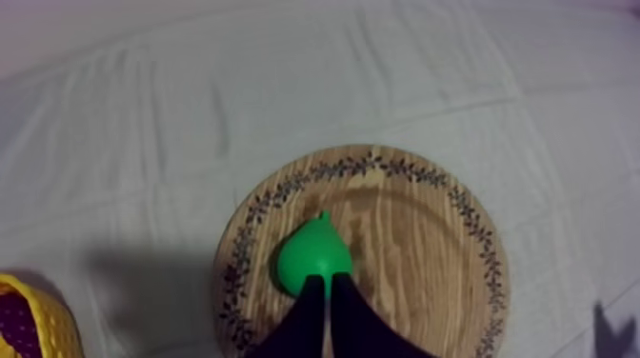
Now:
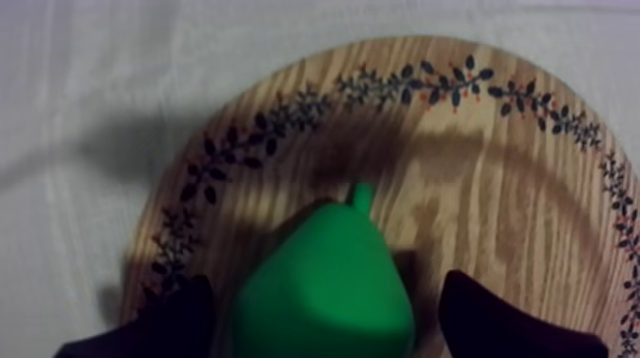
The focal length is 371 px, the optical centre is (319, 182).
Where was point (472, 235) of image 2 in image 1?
[379, 233]
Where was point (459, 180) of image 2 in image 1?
[369, 208]
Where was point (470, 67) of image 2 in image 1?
[370, 156]
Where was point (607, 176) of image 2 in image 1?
[453, 199]
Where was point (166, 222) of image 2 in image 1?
[239, 233]
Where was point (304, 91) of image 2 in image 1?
[296, 174]
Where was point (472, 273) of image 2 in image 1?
[382, 251]
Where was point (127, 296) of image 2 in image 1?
[214, 272]
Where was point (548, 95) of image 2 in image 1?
[412, 164]
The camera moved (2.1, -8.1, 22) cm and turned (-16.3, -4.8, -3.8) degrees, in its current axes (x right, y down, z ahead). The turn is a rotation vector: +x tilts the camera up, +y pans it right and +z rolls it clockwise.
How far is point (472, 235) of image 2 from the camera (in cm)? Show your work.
Same point in image 1: (379, 233)
Lens distortion: too large to triangulate
Estimated depth: about 17.9 cm
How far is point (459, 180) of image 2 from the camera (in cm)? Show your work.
Same point in image 1: (369, 208)
Lens distortion: too large to triangulate
Estimated depth: about 18.0 cm
